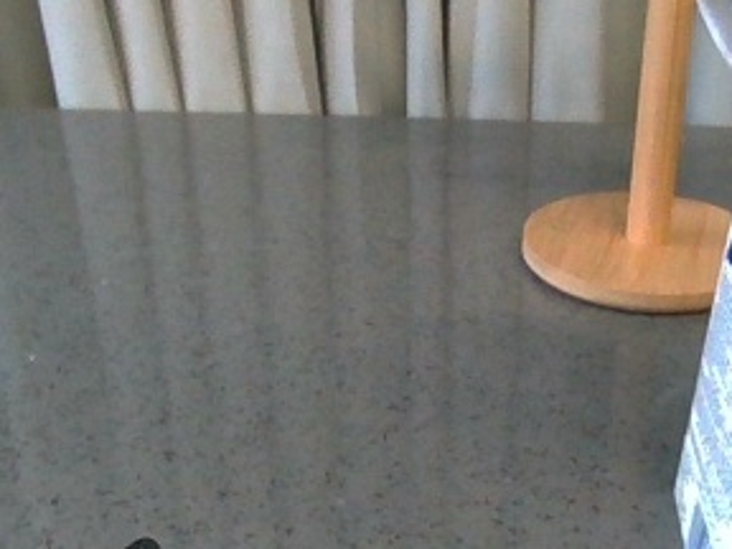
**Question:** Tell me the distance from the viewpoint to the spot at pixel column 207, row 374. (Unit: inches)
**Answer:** 17

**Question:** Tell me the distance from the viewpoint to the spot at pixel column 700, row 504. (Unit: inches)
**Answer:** 12

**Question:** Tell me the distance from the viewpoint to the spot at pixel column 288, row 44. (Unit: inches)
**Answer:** 29

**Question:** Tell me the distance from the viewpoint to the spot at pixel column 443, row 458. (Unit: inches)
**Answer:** 15

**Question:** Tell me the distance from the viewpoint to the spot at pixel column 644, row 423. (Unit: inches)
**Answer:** 15

